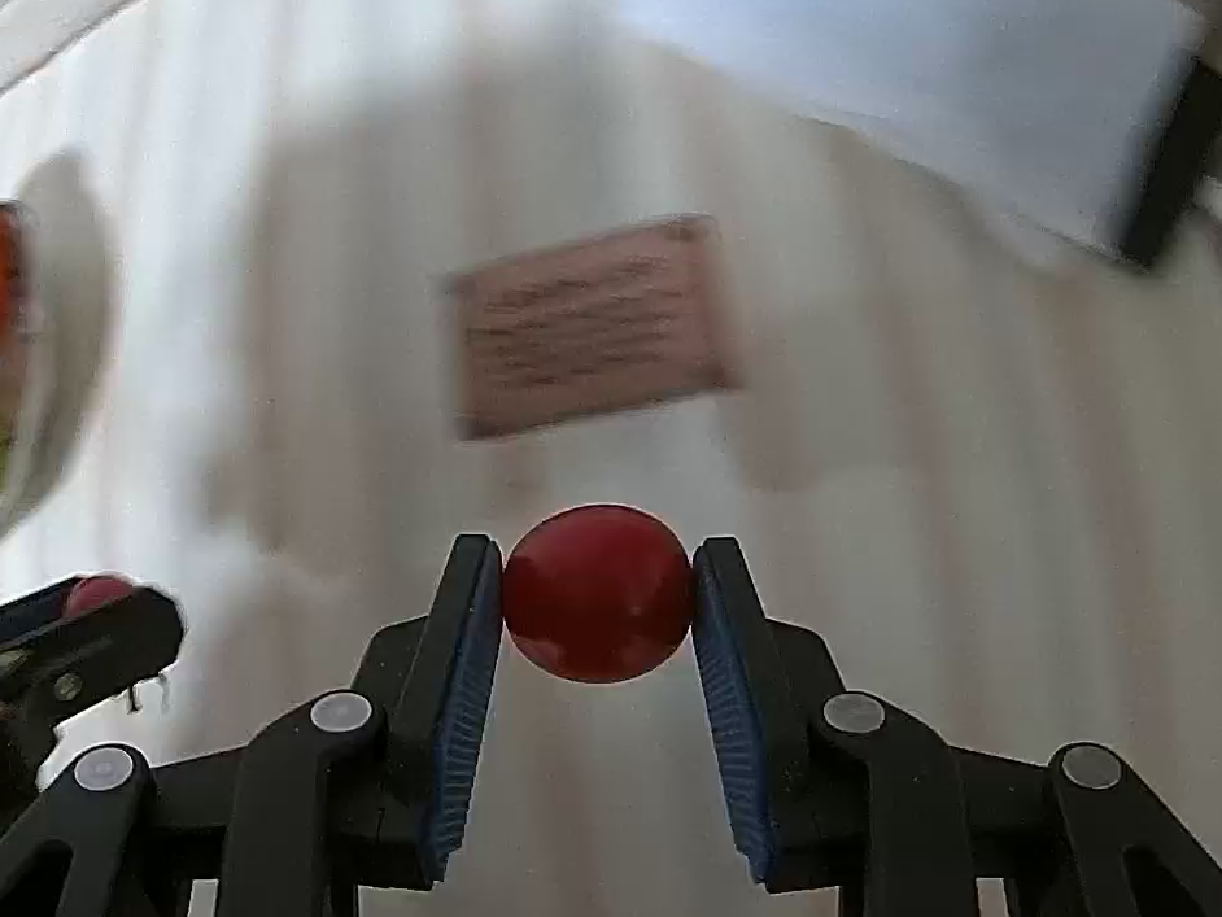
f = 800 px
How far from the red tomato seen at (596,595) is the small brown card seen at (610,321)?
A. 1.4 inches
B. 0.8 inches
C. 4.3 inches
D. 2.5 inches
C
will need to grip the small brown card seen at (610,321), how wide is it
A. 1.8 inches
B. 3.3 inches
A
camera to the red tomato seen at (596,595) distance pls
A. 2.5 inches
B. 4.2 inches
B
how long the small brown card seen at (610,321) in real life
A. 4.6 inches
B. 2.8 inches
B
